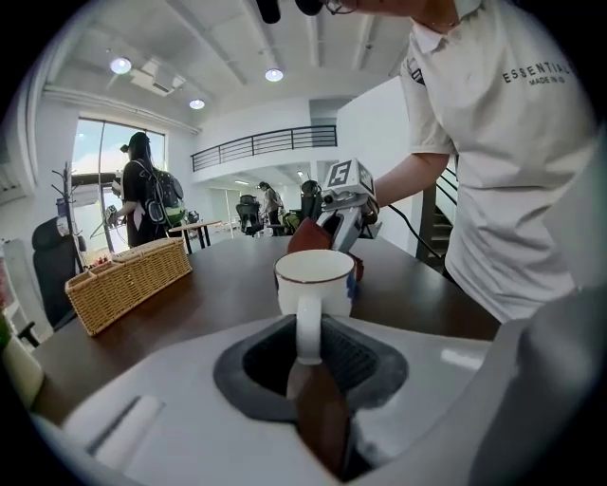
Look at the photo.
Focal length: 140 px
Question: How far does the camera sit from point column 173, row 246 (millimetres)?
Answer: Around 294 millimetres.

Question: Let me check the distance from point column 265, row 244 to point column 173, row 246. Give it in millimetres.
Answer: 357 millimetres

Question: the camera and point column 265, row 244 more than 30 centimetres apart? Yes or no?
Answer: yes

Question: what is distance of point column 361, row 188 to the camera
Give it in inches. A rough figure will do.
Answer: Roughly 9 inches.

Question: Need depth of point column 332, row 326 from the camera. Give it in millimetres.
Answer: It's 85 millimetres away.

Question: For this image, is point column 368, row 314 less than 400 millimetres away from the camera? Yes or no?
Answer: yes

